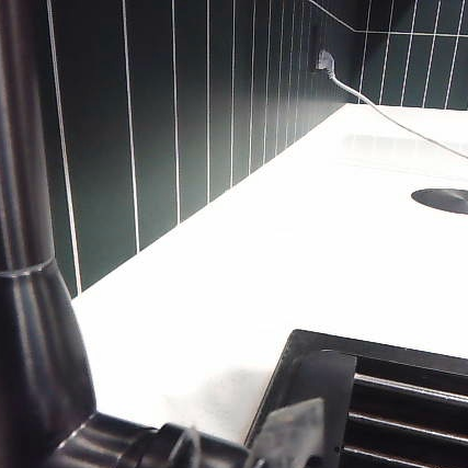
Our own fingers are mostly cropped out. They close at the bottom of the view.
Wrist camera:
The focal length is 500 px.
Which direction and how far sideways to align the fingertips with the faucet located at (44, 459) in millimetres? Just the number. Positive means right. Answer: -55
Along the approach vector, what's the offset from the TCP to the faucet located at (44, 459) in millimetres? Just the number. Answer: 33
